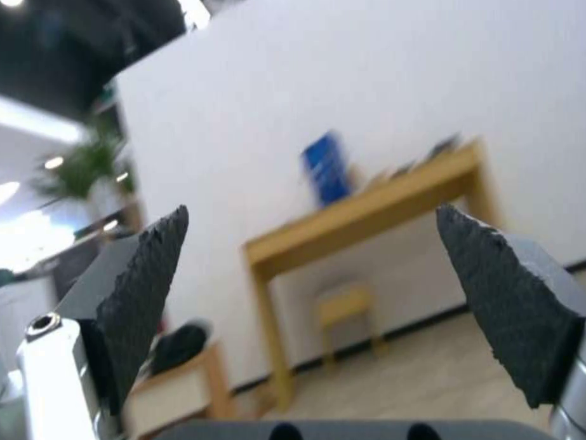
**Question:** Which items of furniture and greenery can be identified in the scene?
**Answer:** A table, a stool and a plant

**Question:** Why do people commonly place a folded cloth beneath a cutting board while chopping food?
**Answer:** The cloth helps to prevent the board from slipping on the work surface.

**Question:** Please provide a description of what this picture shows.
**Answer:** The picture shows a blurry, tilted view of a room from between two dark gripper fingers, with a wooden table against a white wall, a small stool beneath it and a plant to the left.

**Question:** How far from the camera would you say the wooden desk at (365, 213) is?
**Answer:** About 1.80 metres.

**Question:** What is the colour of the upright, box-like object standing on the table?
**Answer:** Blue

